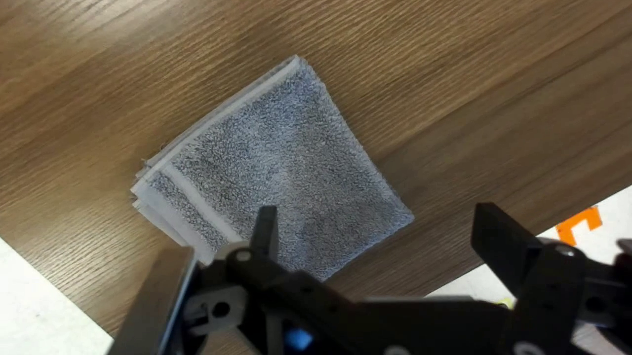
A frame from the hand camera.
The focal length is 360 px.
**Give me the range from the camera to the brown table at [444, 74].**
around 0.288 meters

**What's the camera depth reading for pixel [547, 283]?**
around 0.093 meters

**Depth reading at pixel [97, 334]?**
around 0.348 meters

**Straight-line distance, the brown table at [444, 74] to pixel [214, 20]?**
around 0.179 meters

**What distance separates pixel [540, 283] from the camera?**
around 0.093 meters

**Tell me the distance between pixel [156, 203] and pixel [547, 283].**
around 0.275 meters

**Find the distance between pixel [252, 174] and the camera.**
around 0.281 meters

